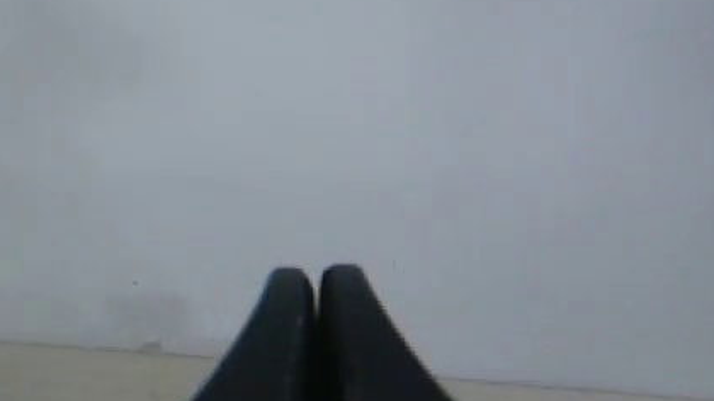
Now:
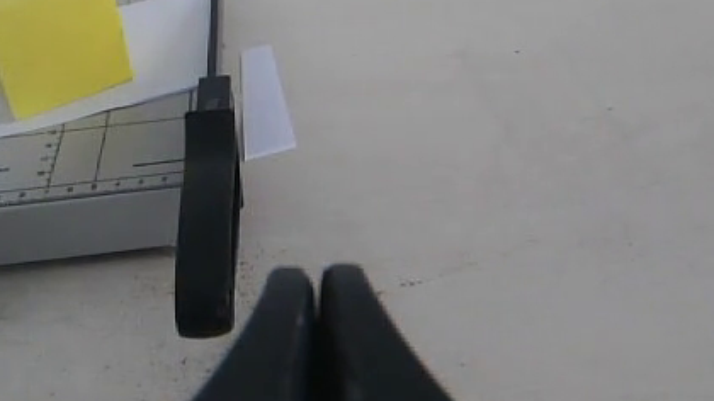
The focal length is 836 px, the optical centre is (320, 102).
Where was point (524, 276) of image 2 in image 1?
out of view
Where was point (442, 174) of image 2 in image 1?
out of view
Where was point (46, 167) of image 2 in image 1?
out of view
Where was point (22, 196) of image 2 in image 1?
out of view
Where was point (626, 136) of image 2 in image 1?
out of view
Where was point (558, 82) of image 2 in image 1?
out of view
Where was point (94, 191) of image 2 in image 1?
out of view
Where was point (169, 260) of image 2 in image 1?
out of view
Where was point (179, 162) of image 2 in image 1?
out of view
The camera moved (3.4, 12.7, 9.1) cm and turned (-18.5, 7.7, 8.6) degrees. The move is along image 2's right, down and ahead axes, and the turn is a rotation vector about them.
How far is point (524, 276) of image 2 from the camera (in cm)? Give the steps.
Same point in image 1: out of view, so can't triangulate
Depth ≈ 35.1 cm
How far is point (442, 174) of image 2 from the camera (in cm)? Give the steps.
Same point in image 1: out of view, so can't triangulate
Depth ≈ 40.7 cm
